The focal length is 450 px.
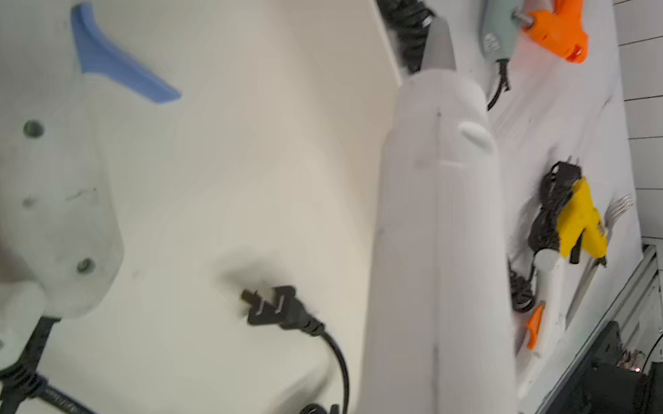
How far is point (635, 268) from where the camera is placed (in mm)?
639

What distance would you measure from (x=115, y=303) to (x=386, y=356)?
186 mm

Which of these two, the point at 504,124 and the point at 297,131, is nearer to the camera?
the point at 297,131

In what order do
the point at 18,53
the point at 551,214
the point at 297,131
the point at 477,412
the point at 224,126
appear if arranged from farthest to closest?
1. the point at 551,214
2. the point at 297,131
3. the point at 224,126
4. the point at 18,53
5. the point at 477,412

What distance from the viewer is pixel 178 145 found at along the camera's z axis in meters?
0.24

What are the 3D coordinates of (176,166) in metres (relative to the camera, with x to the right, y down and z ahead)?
(-0.072, -0.019, 0.241)

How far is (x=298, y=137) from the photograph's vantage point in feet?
0.92

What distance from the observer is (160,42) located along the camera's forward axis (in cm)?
23.3

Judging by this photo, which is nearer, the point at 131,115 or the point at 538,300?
the point at 131,115

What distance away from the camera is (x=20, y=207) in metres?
0.18

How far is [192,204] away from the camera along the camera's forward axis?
0.809 feet

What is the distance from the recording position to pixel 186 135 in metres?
0.24

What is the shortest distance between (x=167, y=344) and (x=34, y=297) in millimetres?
70

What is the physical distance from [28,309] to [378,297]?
0.15 m

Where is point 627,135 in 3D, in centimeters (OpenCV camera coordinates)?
(46.1, -10.3, 62.1)

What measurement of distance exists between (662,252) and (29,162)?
31.22 inches

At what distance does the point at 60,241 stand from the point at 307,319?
0.432 feet

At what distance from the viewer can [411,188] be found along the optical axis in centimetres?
8.8

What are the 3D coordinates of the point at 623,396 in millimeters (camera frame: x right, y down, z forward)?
(325, 201, 461)

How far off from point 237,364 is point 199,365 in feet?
0.07

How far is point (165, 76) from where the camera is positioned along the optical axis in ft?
0.77

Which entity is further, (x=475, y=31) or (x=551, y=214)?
(x=551, y=214)

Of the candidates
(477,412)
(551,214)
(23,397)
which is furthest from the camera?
(551,214)
